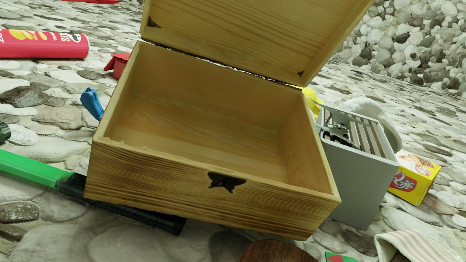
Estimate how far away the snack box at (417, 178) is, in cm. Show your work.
Opposite edges: (395, 154), (437, 175)
Real span parallel to the image plane ≈ 9.4 cm
Span in pixels = √((437 - 395)² + (175 - 154)²) = 47 px
Focal length ≈ 330 px
Distance from the camera = focal length × real span / span in pixels = 330 × 9.4 / 47 = 66.0 cm
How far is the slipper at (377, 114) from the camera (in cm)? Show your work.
Opposite edges: (343, 102), (401, 149)
Real span parallel to the image plane ≈ 17.2 cm
Span in pixels = √((401 - 343)² + (149 - 102)²) = 75 px
Distance from the camera = focal length × real span / span in pixels = 330 × 17.2 / 75 = 75.7 cm
